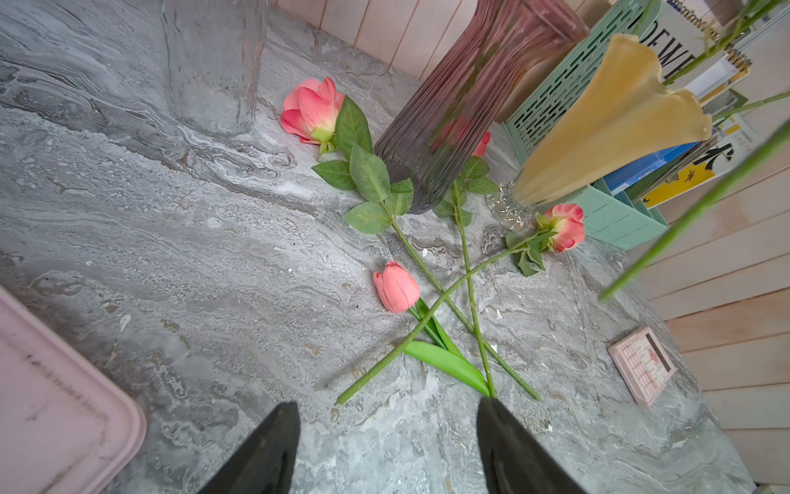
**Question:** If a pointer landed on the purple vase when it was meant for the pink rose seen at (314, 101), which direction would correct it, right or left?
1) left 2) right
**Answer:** 1) left

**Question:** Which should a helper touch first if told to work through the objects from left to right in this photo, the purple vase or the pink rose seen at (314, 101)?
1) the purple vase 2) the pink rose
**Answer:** 2) the pink rose

